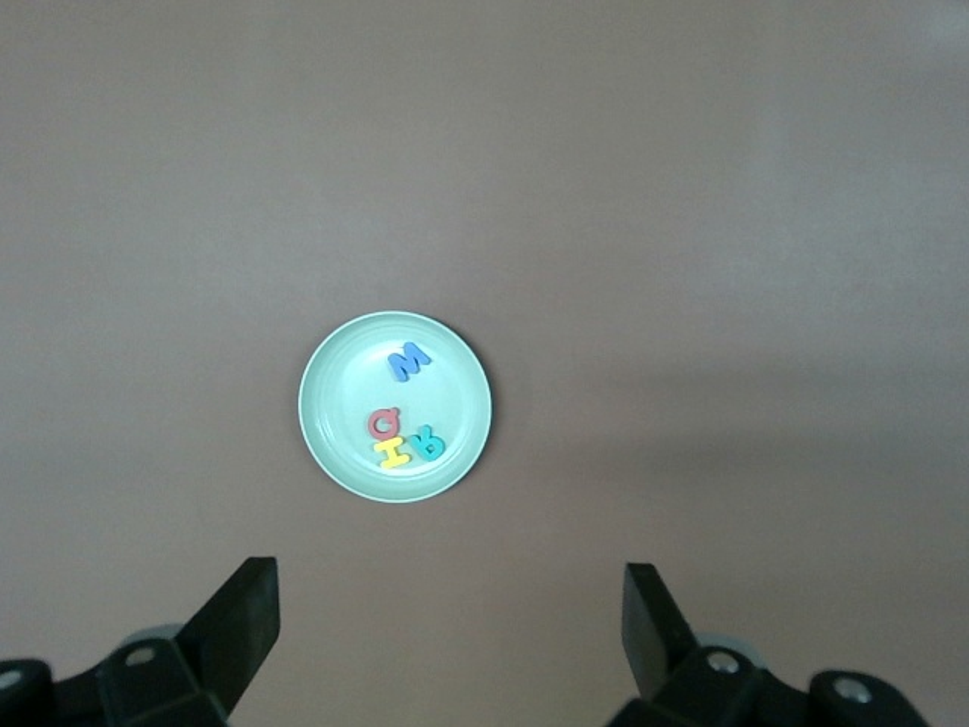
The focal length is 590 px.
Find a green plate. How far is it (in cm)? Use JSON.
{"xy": [385, 362], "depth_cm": 62.0}
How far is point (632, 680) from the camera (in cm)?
65.4
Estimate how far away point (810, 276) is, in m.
0.607
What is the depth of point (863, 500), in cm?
62.9
